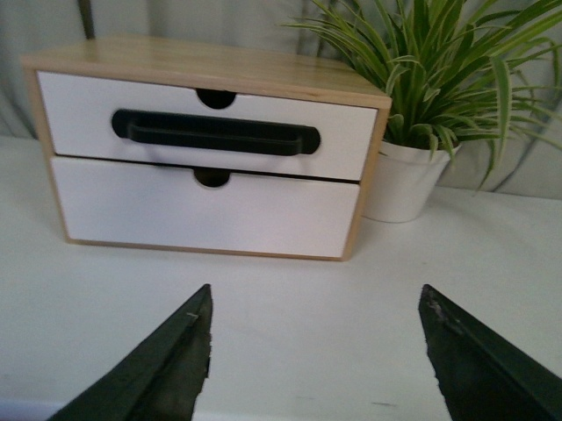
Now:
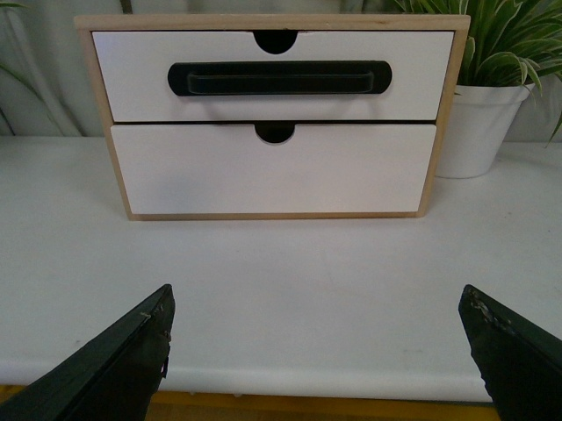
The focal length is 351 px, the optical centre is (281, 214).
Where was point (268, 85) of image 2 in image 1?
[204, 140]
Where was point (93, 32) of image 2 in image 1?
[38, 72]
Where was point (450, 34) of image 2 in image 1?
[374, 111]
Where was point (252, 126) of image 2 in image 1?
[190, 171]
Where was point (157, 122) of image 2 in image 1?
[99, 158]
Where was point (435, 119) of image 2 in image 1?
[359, 180]
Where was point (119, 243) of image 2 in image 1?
[53, 267]
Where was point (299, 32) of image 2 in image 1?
[237, 94]
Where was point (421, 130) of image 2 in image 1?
[346, 188]
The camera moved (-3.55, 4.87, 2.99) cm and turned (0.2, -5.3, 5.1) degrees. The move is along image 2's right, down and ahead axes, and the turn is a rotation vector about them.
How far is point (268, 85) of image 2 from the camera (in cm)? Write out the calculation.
Same point in image 1: (204, 140)
Lens distortion: small
Without the rotation = (204, 140) rotated by (-0.2, 5.3, -5.1) degrees = (231, 148)
Disparity in y = 148 - 85 = 63 px
Pixels from centre = 148 - 214 = -66 px
Depth = (focal length · move down - pixels from centre · move ahead) / disparity = (351 · 4.87 - (-66) · 2.99) / 63 = (1709.37 - (-197.34)) / 63 = 1906.71 / 63 = 30.3 cm
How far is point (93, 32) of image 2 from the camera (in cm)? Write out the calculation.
Same point in image 1: (38, 72)
Lens distortion: small
Without the rotation = (38, 72) rotated by (-0.2, 5.3, -5.1) degrees = (73, 101)
Disparity in y = 101 - 32 = 69 px
Pixels from centre = 101 - 214 = -113 px
Depth = (focal length · move down - pixels from centre · move ahead) / disparity = (351 · 4.87 - (-113) · 2.99) / 69 = (1709.37 - (-337.87)) / 69 = 2047.24 / 69 = 29.7 cm
